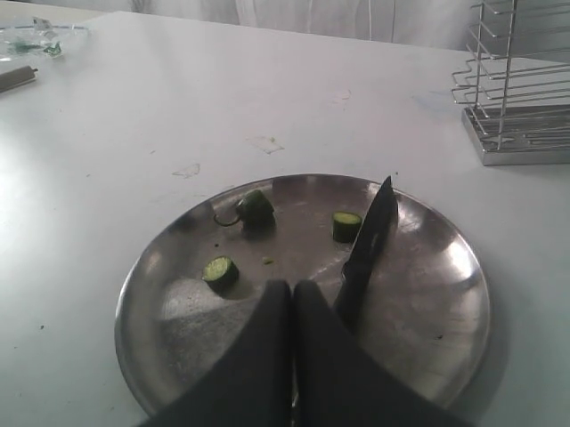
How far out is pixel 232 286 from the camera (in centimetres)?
34.5

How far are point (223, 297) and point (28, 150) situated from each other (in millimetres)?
408

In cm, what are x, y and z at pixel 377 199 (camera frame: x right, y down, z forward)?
(8.4, 0.6, 39.7)

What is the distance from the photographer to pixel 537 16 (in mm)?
692

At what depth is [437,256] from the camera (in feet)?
1.16

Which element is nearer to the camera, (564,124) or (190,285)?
(190,285)

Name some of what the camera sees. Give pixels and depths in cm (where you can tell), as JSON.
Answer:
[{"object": "knife", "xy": [367, 242], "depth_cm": 36.3}, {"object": "holder", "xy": [522, 98]}, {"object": "plate", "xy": [441, 298], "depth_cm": 32.0}]

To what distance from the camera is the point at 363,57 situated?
2.679ft

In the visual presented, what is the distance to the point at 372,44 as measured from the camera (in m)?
0.88

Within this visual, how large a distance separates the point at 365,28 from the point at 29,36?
71.3cm

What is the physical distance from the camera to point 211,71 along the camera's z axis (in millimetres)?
811

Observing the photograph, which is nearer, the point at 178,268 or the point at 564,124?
the point at 178,268

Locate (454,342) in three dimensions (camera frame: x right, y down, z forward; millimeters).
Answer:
(111, 97, 288)

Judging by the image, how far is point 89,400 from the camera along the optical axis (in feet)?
0.91

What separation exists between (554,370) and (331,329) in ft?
0.85

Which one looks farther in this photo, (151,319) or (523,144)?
(523,144)

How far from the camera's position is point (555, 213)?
404mm

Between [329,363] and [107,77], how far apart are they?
0.85 meters
